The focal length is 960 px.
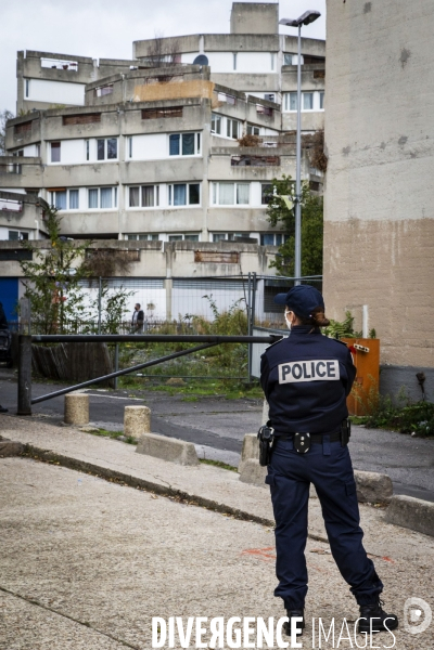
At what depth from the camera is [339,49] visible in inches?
613

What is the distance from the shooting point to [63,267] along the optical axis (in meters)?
20.4

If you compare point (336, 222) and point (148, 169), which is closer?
point (336, 222)

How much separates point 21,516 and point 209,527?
4.71ft

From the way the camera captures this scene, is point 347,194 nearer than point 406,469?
No

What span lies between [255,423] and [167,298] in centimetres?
963

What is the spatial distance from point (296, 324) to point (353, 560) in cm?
126

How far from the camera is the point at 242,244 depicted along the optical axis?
50594 mm

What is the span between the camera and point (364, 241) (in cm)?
1505

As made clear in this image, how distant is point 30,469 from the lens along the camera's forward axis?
9281 millimetres

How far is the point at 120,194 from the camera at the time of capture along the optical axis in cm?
5784

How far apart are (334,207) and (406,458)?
6.01 meters

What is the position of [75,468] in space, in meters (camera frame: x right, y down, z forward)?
(-1.39, 1.41, 9.41)

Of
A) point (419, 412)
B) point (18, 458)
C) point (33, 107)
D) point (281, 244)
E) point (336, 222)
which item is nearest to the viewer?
point (18, 458)

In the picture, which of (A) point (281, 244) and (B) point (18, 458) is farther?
(A) point (281, 244)

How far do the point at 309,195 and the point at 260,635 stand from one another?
166ft

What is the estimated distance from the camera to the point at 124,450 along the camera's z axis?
1015 centimetres

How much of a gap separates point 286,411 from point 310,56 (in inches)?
2948

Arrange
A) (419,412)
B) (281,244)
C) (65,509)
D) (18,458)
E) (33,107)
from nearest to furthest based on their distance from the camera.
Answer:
(65,509), (18,458), (419,412), (281,244), (33,107)

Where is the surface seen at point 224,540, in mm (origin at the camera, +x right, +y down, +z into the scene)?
(49, 1511, 6723)

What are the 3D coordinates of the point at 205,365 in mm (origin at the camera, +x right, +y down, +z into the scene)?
(-241, 861, 20281)

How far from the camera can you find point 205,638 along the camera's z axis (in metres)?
4.68

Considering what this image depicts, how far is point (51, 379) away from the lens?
1995 centimetres
